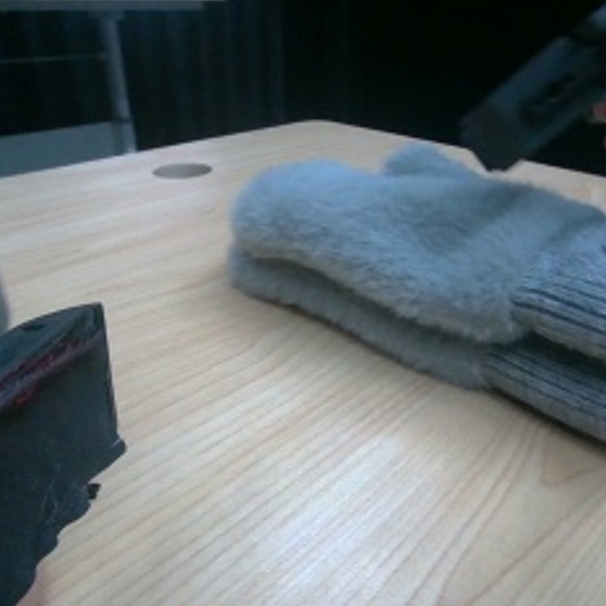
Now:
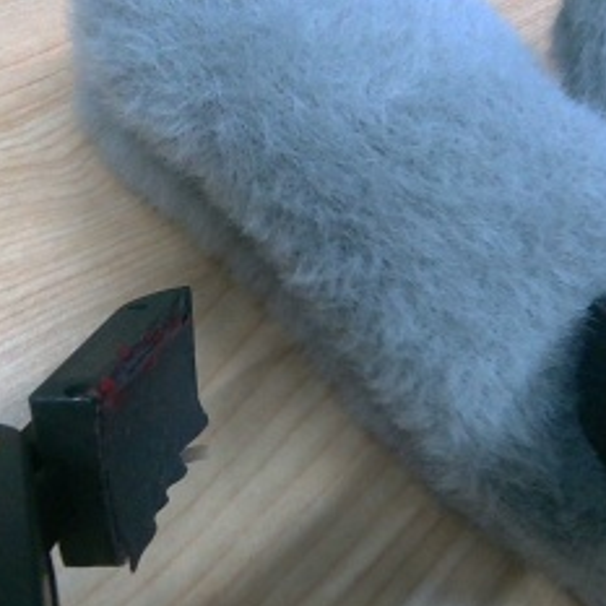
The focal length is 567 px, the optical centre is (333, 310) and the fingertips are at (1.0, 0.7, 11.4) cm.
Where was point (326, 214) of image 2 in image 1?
[352, 245]
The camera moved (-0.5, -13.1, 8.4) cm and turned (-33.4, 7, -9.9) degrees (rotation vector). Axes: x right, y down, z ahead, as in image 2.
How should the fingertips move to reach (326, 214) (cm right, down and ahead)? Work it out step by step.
Match in image 1: (352, 245)
Lens distortion: small
With the camera's turn undone = (352, 245) rotated by (33.4, -7, 9.9) degrees = (325, -165)
Disparity in y = -165 - 214 = -379 px
Pixels from centre = -165 - 310 = -475 px
Depth = (focal length * move down - pixels from centre * move ahead) / disparity = (567 * (-13.1) - (-475) * 8.4) / (-379) = (-7427.7 - (-3990)) / (-379) = -3437.7 / (-379) = 9.1 cm
Right of the camera = (x - centre x) * depth / focal length = (326 - 333) * 9.1 / 567 = -0.1 cm
Down from the camera = (y - centre y) * depth / focal length = (214 - 310) * 9.1 / 567 = -1.5 cm
From the fingertips = (right, down, depth) - fingertips = (-0.1, -1.5, 9.1) - (1.0, 0.7, 11.4) = (-1.1, -2.2, -2.3) cm
If I closed now, would that point be between the fingertips? no
